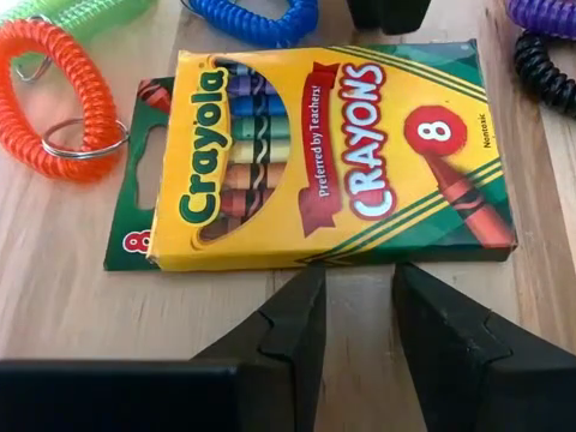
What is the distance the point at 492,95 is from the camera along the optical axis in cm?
11.9

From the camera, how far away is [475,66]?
0.110 metres

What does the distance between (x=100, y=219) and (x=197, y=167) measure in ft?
0.126

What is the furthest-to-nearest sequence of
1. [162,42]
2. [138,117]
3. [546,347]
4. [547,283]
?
[162,42] → [138,117] → [547,283] → [546,347]

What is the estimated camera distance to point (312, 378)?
7.7 cm

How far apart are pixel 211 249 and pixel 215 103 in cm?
4.4

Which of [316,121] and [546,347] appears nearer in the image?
[546,347]

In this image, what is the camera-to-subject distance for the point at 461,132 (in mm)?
103

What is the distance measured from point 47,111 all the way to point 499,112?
150 mm

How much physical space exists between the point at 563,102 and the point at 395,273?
0.247 ft

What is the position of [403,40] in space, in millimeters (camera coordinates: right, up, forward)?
(41, 62, 134)

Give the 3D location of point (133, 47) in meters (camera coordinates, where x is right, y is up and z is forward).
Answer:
(-0.057, 0.063, 0.150)

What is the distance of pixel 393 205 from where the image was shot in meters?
0.098

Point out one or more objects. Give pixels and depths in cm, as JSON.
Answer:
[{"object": "crayon box", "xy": [317, 149], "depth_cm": 10.7}]

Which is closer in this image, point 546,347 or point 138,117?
point 546,347

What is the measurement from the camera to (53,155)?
122 millimetres

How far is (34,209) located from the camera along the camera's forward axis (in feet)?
0.415

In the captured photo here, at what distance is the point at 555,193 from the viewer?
103 mm
